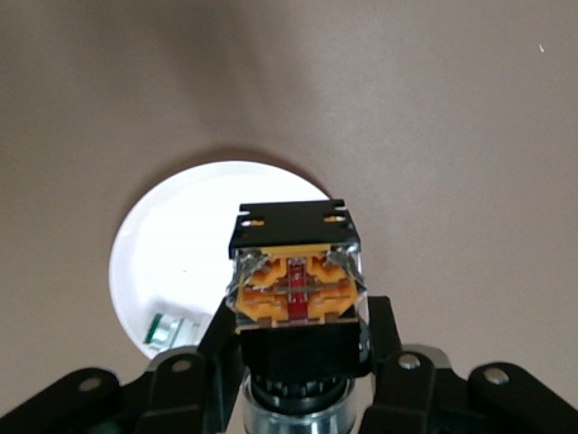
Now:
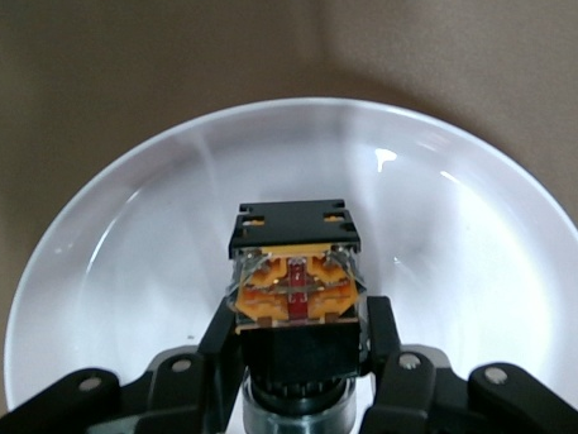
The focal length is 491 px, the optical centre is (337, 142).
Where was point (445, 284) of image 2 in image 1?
hidden
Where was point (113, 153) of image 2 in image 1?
[136, 200]
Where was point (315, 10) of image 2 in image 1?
[202, 129]
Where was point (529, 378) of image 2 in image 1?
on the gripper
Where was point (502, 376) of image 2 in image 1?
on the gripper
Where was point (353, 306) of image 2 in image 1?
moved
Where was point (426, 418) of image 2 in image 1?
on the gripper
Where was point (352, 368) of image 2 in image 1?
moved
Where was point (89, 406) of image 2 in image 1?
on the gripper
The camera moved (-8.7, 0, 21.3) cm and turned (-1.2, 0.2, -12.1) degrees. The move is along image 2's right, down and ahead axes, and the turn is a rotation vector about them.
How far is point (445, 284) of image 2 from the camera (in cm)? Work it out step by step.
In image 1: hidden, so can't triangulate
Depth ≈ 15.8 cm
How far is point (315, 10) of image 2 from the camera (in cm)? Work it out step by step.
In image 1: (202, 129)
Lens distortion: small
Corrected for the turn = (202, 129) rotated by (1.2, -0.2, 12.1) degrees = (207, 90)
Parallax in x = 207 - 315 = -108 px
Pixels from centre = 207 - 337 = -130 px
Depth = (focal length × move right - pixels from centre × move ahead) / parallax = (491 × (-8.7) - (-130) × 21.3) / (-108) = (-4271.7 - (-2769)) / (-108) = -1502.7 / (-108) = 13.9 cm
